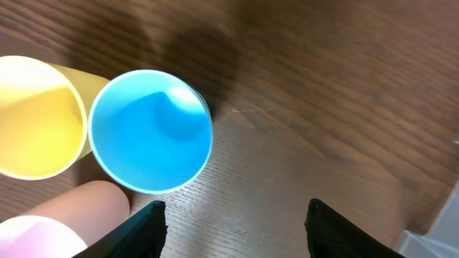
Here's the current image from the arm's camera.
[request] For alignment with the blue cup located at column 150, row 132, what lateral step should the arm take, in centimeters?
[reply] 7.1 cm left
[request] How far do the fingertips need to slide left or right to match up with the pink cup located at column 68, row 214, in centimeters?
[reply] 11.6 cm left
[request] Please say distance from gripper finger tip until the yellow cup located at column 36, row 117. Answer in centimeters.
[reply] 17.5 cm
[request] Which way, up or down in its own camera frame, should the end effector shift to point directly at the pink cup located at column 68, row 214?
[reply] down
